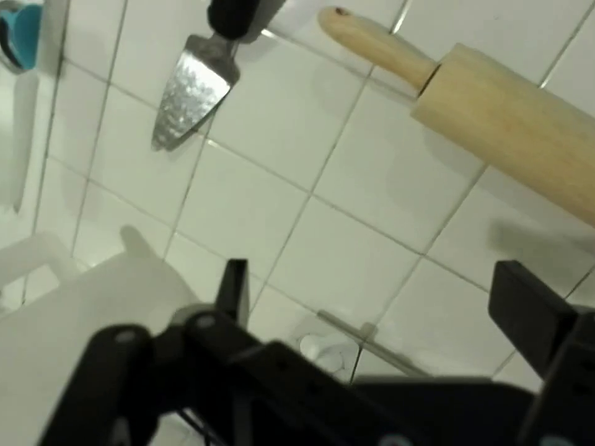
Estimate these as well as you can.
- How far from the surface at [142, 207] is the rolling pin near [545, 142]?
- The rolling pin near [545, 142] and the surface at [142, 207] sit about 378 mm from each other.
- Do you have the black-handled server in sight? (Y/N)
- Y
